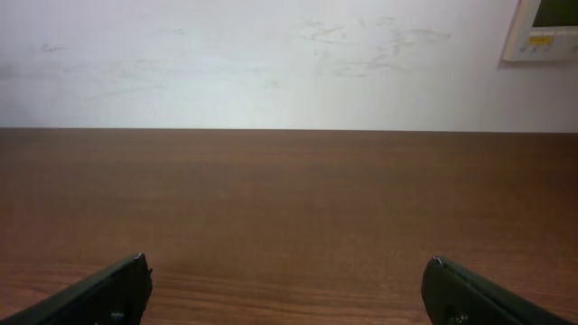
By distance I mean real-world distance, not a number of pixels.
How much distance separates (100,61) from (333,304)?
2.113ft

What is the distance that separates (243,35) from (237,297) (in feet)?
1.548

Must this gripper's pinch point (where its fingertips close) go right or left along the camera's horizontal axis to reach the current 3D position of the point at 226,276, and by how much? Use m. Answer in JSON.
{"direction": "left", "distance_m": 0.063}

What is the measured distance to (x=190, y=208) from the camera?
0.412 m

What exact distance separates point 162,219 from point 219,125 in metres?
0.307

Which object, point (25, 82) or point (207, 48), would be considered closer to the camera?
point (207, 48)

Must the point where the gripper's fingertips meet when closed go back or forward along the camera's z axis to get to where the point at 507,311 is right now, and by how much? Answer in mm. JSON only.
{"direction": "back", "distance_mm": 34}

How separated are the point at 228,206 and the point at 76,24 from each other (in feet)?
1.641

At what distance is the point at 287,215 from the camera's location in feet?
1.293

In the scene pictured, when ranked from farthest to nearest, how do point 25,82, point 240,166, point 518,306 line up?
1. point 25,82
2. point 240,166
3. point 518,306

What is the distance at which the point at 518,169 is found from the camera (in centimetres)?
48.3

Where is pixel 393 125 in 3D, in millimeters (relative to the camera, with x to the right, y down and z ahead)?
(230, -78, 629)

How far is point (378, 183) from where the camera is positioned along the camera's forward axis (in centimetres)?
45.5

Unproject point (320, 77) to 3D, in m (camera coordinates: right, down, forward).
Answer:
(0.068, -0.171, 0.594)

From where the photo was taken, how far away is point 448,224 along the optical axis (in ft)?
1.214

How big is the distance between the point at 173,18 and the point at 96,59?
7.69 inches

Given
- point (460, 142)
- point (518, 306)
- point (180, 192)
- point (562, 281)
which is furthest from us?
point (460, 142)

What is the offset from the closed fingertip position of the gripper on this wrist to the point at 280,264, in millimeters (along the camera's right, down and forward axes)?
(-6, 79, 226)

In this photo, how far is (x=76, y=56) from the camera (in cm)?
60.4

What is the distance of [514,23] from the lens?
51.6cm

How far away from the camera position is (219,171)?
1.640 feet

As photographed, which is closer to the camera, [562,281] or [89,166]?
[562,281]

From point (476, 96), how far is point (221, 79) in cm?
52.0

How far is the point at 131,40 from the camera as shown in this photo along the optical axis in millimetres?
583

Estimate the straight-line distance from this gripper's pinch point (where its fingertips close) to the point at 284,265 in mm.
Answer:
238

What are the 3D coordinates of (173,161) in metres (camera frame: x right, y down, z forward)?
(-0.206, 0.000, 0.536)

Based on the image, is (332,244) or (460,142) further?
(460,142)
